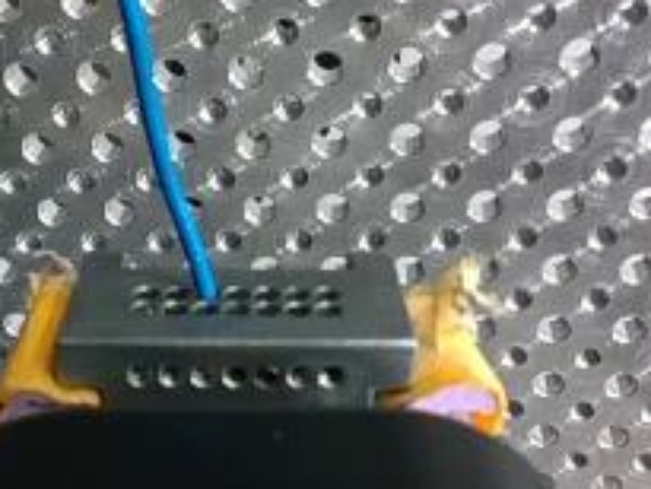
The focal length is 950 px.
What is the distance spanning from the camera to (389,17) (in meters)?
0.240

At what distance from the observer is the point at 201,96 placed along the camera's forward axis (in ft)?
0.834

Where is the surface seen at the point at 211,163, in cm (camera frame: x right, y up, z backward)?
(-3.2, 2.3, -26.5)

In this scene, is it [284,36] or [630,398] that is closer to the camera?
[284,36]

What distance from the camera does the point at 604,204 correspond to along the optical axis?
0.861 feet

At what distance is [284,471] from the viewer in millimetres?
82

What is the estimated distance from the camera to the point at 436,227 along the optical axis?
0.270m

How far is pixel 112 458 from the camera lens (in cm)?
8.1

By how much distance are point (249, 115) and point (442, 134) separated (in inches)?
2.02

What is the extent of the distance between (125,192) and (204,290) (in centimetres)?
15.3

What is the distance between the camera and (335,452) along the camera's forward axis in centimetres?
8.4

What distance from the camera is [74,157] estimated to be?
266mm

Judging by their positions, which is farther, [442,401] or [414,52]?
[414,52]

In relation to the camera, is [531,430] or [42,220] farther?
[531,430]

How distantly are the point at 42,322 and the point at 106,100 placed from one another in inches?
5.52

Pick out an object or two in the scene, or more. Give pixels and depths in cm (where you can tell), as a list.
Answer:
- grey rectangular metal connector (230, 331): 12.0 cm
- thin blue cable (147, 68)
- perforated desk (592, 103): 24.8 cm

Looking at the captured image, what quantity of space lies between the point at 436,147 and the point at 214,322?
0.147 metres

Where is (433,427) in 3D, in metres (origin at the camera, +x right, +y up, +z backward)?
(0.010, -0.017, -0.089)
